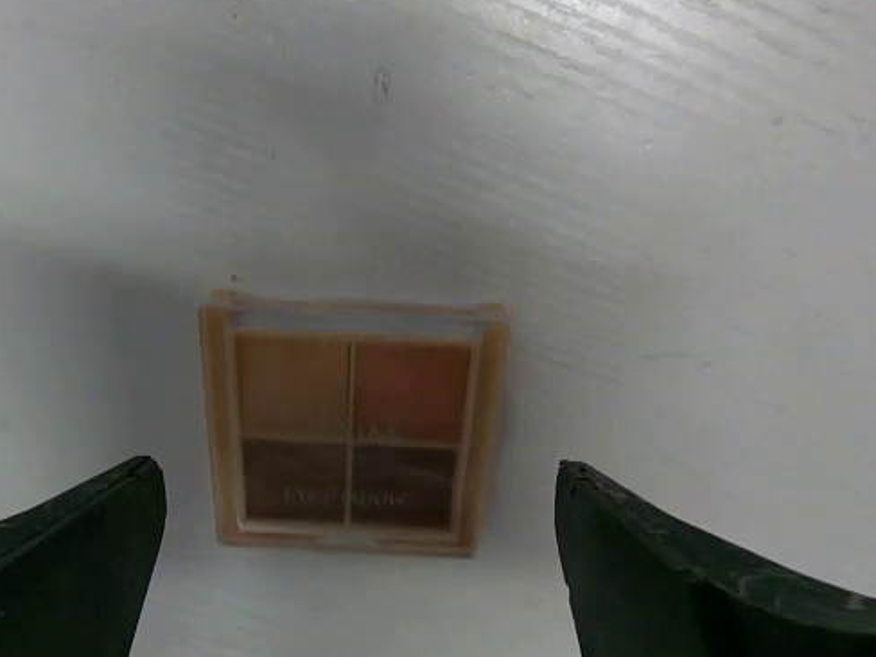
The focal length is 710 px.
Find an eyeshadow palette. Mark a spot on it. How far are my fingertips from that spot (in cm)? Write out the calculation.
Where the fingertips would meet: pixel (355, 476), depth ≈ 14.9 cm
Eyeshadow palette: pixel (352, 411), depth ≈ 16.6 cm
Ahead = object depth - fingertip depth = 16.6 - 14.9 = 1.7 cm
Right of the fingertips ≈ -0.1 cm
Down from the fingertips ≈ -1.3 cm
Total distance = sqrt(ahead^2 + right^2 + down^2) = sqrt(1.7^2 + (-0.1)^2 + (-1.3)^2) = 2.1 cm
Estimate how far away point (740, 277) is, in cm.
15.7
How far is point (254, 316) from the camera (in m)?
0.160
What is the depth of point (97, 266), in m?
0.158
